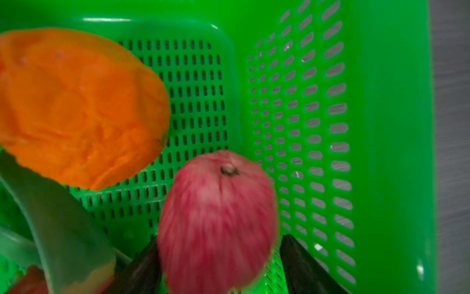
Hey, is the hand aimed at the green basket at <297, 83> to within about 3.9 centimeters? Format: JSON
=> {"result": false}
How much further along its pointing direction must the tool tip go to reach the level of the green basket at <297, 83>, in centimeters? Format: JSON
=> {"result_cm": 3.1}
